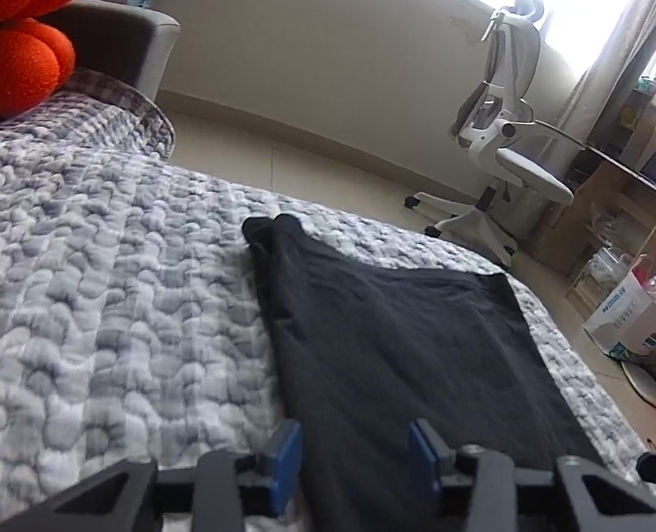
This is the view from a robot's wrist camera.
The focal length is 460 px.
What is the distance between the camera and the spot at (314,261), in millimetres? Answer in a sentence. The depth of the spot at (314,261) is 334 millimetres.
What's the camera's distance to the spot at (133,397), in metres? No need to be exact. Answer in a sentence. The range from the camera to the spot at (133,397) is 0.20 metres.
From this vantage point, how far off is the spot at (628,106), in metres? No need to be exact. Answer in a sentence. Looking through the camera, the spot at (628,106) is about 2.23 metres away.
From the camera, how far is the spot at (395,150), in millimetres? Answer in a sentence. The depth of the spot at (395,150) is 2375 millimetres.
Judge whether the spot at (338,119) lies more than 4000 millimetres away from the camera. No.
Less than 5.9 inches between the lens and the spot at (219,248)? No.
